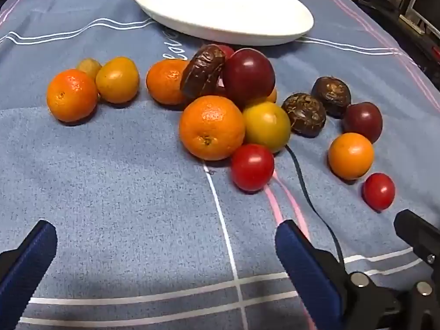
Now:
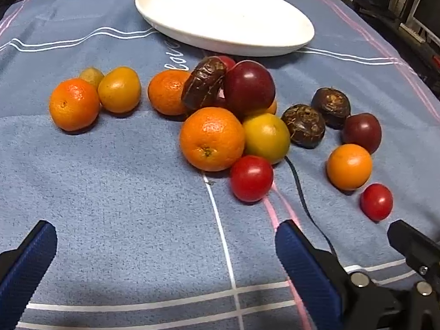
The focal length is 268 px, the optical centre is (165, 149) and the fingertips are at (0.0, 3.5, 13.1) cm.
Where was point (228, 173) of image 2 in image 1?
[229, 162]
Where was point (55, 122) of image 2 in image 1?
[52, 113]
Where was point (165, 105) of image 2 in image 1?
[164, 94]
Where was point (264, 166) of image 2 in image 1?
[265, 154]
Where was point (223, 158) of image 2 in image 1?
[223, 147]
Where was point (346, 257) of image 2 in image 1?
[349, 248]
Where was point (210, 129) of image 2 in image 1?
[210, 117]
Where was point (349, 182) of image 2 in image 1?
[351, 171]
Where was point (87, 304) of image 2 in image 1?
[86, 297]
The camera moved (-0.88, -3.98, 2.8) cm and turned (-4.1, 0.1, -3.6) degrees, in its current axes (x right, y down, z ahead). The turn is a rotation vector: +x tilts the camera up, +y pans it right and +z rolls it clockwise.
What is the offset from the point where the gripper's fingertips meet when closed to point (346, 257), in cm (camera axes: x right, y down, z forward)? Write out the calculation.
In image 1: (349, 248)
Lens distortion: too large to triangulate
Depth by eye ≈ 14.4 cm
Right of the camera ≈ 12.7 cm
Down from the camera ≈ 7.6 cm
Offset = (right, down, depth) − fingertips = (12.7, 7.6, 14.4) − (0.0, 3.5, 13.1) = (12.7, 4.1, 1.3) cm
Would closing now pinch that exact spot? no
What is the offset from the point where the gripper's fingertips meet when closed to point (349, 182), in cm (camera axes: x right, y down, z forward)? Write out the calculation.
In image 1: (351, 171)
Lens distortion: too large to triangulate
Depth by eye ≈ 17.0 cm
Right of the camera ≈ 14.2 cm
Down from the camera ≈ 2.5 cm
Offset = (right, down, depth) − fingertips = (14.2, 2.5, 17.0) − (0.0, 3.5, 13.1) = (14.2, -1.0, 3.9) cm
Would closing now pinch that exact spot? no
